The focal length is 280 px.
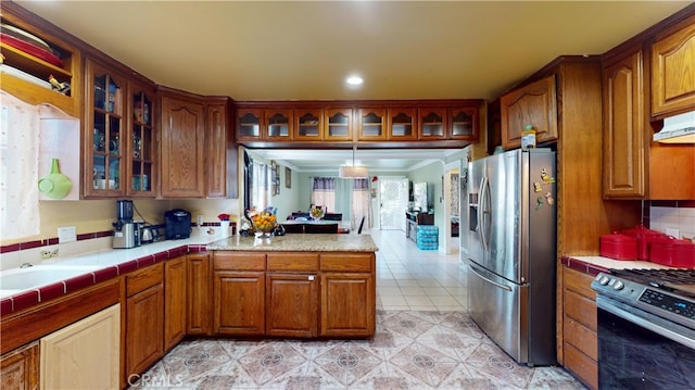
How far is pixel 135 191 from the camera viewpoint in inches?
91.6

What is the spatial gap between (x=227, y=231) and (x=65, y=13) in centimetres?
204

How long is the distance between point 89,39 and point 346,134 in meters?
2.03

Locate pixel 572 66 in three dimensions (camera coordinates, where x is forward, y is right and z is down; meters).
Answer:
(2.01, 1.63, -0.93)

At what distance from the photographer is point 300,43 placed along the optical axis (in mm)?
1830

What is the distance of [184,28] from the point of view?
5.48 ft

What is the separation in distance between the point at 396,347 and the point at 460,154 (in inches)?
147

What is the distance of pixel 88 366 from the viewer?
153 centimetres

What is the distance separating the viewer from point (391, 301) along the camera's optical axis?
343cm

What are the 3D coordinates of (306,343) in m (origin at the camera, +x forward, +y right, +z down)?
(2.43, -0.36, 1.30)

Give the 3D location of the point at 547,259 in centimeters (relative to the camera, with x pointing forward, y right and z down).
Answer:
(206, 149, 48)

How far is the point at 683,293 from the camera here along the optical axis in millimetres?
1237

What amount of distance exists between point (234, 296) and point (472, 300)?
89.0 inches

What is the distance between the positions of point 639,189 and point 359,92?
2.16m

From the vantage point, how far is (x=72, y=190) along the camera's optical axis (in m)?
1.85

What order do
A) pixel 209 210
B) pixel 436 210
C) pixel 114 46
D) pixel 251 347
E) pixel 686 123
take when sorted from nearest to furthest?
pixel 686 123, pixel 114 46, pixel 251 347, pixel 209 210, pixel 436 210

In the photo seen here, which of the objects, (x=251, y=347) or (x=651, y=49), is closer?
(x=651, y=49)

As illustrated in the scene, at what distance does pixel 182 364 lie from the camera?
6.98 ft

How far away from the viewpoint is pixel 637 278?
1.44 meters

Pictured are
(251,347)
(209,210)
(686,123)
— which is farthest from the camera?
(209,210)

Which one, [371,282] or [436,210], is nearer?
[371,282]

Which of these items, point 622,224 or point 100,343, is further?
point 622,224

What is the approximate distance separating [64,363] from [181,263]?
1004mm
